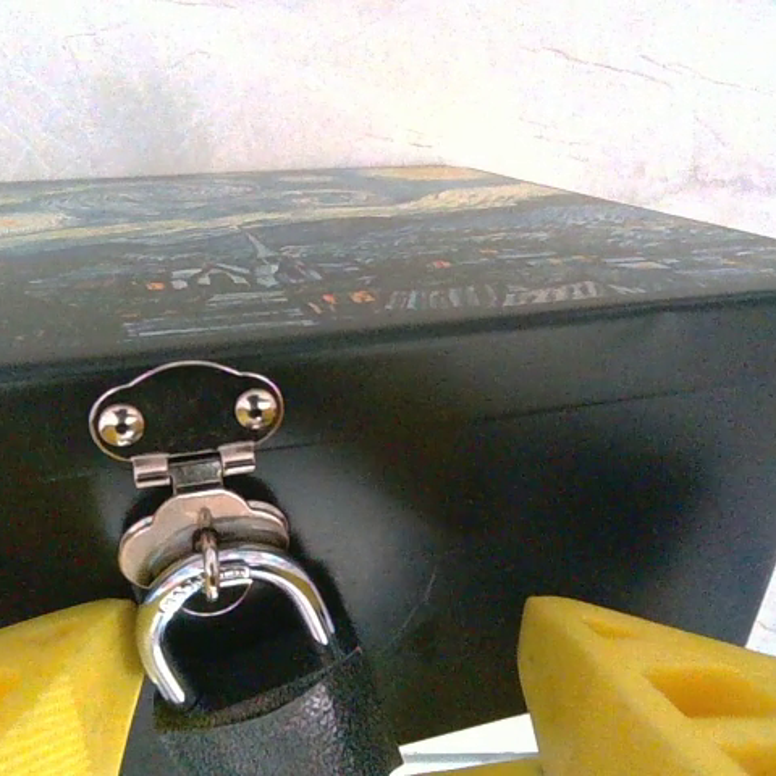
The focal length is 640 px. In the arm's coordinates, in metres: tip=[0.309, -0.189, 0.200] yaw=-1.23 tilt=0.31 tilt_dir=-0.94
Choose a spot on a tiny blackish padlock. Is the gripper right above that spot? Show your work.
Tiny blackish padlock: at (270, 718)
Going straight down, the gripper lands at: (329, 630)
Offset right in the image ~ -0.011 m
Offset up in the image ~ -0.008 m
Image right, in the arm's axes = (cos(yaw), sin(yaw)) = (cos(-1.23), sin(-1.23)) = (0.334, -0.942)
Image up, in the arm's axes = (-sin(yaw), cos(yaw)) = (0.942, 0.334)
Move = offset right * image right + offset up * image up = -0.011 * (0.334, -0.942) + (-0.008) * (0.942, 0.334) = (-0.011, 0.008) m
Target = tip + move = (0.309, -0.189) + (-0.011, 0.008) = (0.298, -0.181) m
Length of the move = sqrt((-0.011)**2 + 0.008**2) = 0.014 m
Lined up (within 0.02 m)? 0.014 < 0.02, so yes
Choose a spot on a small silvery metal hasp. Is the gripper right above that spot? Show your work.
Small silvery metal hasp: at (189, 424)
Going straight down, the gripper lands at: (329, 630)
Offset right in the image ~ -0.018 m
Offset up in the image ~ 0.034 m
Image right, in the arm's axes = (cos(yaw), sin(yaw)) = (cos(-1.23), sin(-1.23)) = (0.334, -0.942)
Image up, in the arm's axes = (-sin(yaw), cos(yaw)) = (0.942, 0.334)
Move = offset right * image right + offset up * image up = -0.018 * (0.334, -0.942) + 0.034 * (0.942, 0.334) = (0.026, 0.028) m
Target = tip + move = (0.309, -0.189) + (0.026, 0.028) = (0.335, -0.161) m
Length of the move = sqrt(0.026**2 + 0.028**2) = 0.038 m
Lined up (within 0.02 m)? 0.038 >= 0.02, so no
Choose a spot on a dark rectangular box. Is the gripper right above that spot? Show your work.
Dark rectangular box: at (592, 438)
Going straight down, the gripper lands at: (329, 630)
Offset right in the image ~ 0.043 m
Offset up in the image ~ 0.023 m
Image right, in the arm's axes = (cos(yaw), sin(yaw)) = (cos(-1.23), sin(-1.23)) = (0.334, -0.942)
Image up, in the arm's axes = (-sin(yaw), cos(yaw)) = (0.942, 0.334)
Move = offset right * image right + offset up * image up = 0.043 * (0.334, -0.942) + 0.023 * (0.942, 0.334) = (0.036, -0.033) m
Target = tip + move = (0.309, -0.189) + (0.036, -0.033) = (0.345, -0.222) m
Length of the move = sqrt(0.036**2 + (-0.033)**2) = 0.049 m
Lined up (within 0.02 m)? 0.049 >= 0.02, so no
